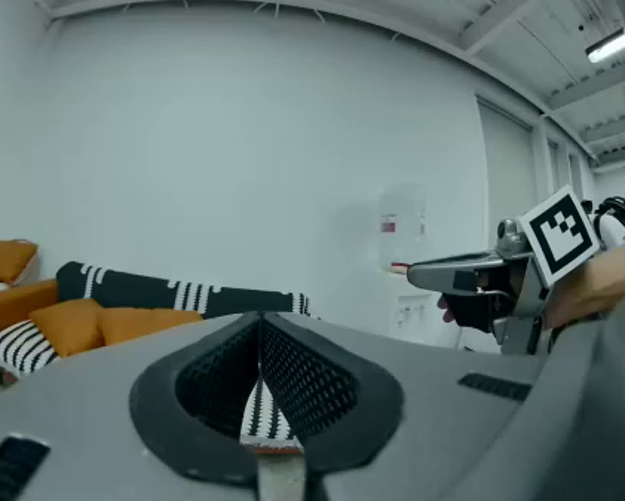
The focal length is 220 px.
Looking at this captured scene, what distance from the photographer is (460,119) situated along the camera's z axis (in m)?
1.686

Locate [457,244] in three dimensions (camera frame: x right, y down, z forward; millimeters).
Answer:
(1163, -8, 1744)

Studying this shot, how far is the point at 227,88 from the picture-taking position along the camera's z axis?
113.4 cm

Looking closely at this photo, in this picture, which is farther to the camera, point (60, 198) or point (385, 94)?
point (385, 94)

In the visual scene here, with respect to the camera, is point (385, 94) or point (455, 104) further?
point (455, 104)

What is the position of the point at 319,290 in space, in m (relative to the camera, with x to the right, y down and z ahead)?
(0.048, 0.249, 1.441)

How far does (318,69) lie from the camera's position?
4.228ft

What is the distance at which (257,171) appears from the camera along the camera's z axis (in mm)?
1254

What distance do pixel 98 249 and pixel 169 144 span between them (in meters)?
0.819

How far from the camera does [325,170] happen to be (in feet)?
4.501

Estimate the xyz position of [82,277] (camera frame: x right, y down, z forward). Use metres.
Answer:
(-1.350, 0.245, 0.943)

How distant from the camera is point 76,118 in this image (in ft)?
2.721

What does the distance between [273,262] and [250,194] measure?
43.3 centimetres

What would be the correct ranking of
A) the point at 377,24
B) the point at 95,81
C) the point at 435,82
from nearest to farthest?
the point at 95,81 → the point at 377,24 → the point at 435,82

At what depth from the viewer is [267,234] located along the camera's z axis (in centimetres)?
131.3

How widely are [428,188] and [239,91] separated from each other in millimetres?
1507

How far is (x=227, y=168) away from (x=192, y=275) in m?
0.681

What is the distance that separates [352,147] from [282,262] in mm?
872

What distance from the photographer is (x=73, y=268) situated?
931 millimetres

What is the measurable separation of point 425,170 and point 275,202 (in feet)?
3.782

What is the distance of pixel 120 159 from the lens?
0.994 meters

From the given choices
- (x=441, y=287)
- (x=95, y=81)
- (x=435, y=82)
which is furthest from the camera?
(x=435, y=82)

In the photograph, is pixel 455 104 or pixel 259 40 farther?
pixel 455 104
